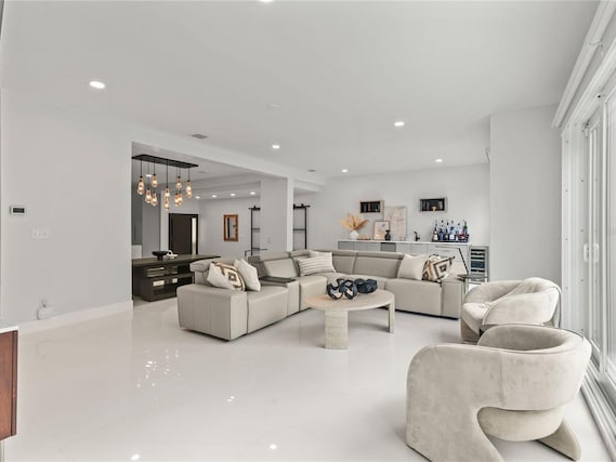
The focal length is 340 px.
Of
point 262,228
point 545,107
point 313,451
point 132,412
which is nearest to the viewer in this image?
point 313,451

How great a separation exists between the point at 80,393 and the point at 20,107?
3.22m

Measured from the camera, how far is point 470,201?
25.5ft

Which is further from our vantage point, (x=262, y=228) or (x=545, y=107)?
(x=262, y=228)

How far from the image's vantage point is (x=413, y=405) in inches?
72.1

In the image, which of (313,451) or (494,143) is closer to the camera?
(313,451)

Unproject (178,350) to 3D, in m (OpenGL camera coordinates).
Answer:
(-1.28, -1.17, -3.32)

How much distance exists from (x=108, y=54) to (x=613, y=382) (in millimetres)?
4587

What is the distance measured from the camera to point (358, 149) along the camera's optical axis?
6368mm

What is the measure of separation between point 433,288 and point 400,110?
2.37m

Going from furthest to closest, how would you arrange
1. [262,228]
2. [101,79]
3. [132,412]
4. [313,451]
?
[262,228] > [101,79] > [132,412] > [313,451]

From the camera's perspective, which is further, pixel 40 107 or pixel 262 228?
pixel 262 228

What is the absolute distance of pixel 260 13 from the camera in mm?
2324

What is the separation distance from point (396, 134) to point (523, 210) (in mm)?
2121

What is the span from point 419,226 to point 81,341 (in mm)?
7142

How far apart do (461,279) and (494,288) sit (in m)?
1.08

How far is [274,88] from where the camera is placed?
357cm

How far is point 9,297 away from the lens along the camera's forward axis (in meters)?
3.59

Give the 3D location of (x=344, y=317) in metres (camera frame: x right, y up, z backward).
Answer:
(0.37, -0.87, -3.45)

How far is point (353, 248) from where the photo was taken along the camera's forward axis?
9.00 m

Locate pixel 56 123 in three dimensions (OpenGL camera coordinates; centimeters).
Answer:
(-300, 128, -400)

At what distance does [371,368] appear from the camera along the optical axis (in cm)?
295

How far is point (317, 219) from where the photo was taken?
9.93 metres
